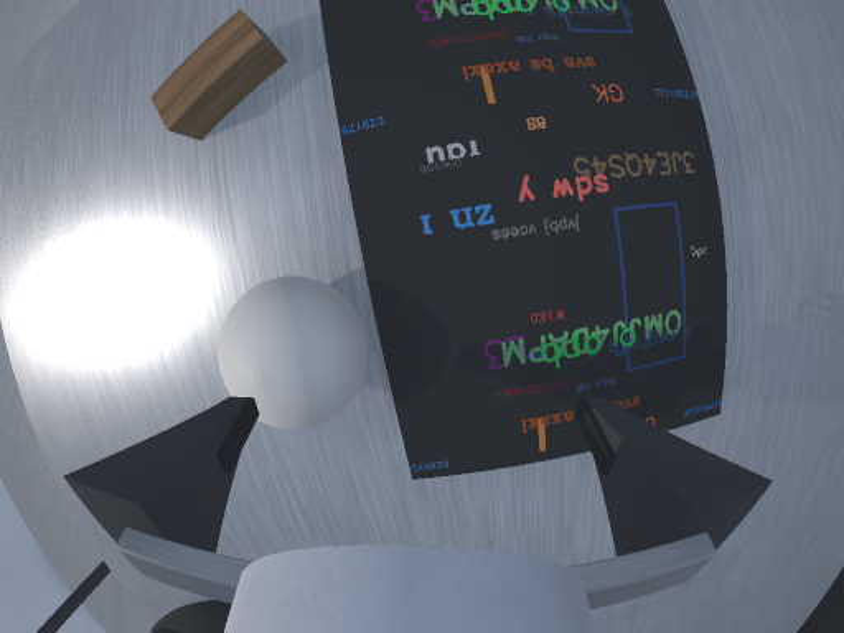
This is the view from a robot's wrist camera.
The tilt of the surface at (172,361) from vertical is 90 deg.
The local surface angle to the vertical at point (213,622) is 15 deg.
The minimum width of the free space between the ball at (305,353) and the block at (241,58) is 84 mm.
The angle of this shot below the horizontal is 77 deg.
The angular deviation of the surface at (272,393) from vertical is 78 deg.
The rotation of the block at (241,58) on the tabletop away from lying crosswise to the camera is 35 deg.
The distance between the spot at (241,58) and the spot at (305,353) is 122 mm.
